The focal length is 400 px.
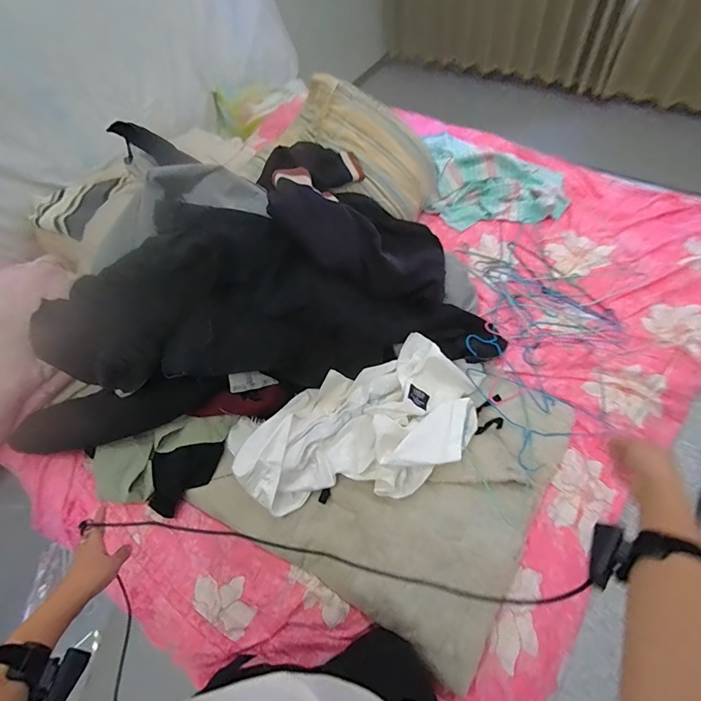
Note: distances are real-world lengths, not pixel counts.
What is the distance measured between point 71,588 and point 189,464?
1.669 ft

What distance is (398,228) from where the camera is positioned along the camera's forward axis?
1086 mm

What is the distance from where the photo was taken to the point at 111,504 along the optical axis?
103.5cm

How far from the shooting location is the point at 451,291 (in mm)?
1122

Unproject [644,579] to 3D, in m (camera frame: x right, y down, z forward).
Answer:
(0.286, 0.223, 0.390)

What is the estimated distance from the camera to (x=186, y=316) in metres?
0.920

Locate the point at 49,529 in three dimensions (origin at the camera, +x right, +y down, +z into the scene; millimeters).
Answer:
(-833, 497, 1109)

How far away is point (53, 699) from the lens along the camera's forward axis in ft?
1.523

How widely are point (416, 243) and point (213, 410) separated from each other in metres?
0.698

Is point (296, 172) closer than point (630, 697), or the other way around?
point (630, 697)

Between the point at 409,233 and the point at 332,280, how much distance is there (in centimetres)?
25.5

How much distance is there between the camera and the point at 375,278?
1047 millimetres

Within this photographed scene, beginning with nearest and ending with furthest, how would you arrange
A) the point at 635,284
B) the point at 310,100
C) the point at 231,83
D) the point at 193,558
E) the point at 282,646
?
the point at 282,646 → the point at 193,558 → the point at 635,284 → the point at 310,100 → the point at 231,83

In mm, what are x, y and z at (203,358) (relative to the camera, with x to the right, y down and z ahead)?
(-350, 20, 953)

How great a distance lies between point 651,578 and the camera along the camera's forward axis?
1.262ft

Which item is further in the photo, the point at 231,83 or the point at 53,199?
the point at 231,83

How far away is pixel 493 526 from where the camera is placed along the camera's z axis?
2.887ft

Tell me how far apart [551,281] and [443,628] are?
0.991m

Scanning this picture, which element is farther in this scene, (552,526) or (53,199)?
(53,199)

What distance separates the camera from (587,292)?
1.206 meters

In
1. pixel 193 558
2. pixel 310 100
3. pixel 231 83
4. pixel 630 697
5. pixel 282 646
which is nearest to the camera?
pixel 630 697

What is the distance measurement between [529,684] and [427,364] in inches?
27.05

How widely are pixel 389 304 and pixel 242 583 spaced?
2.500 feet
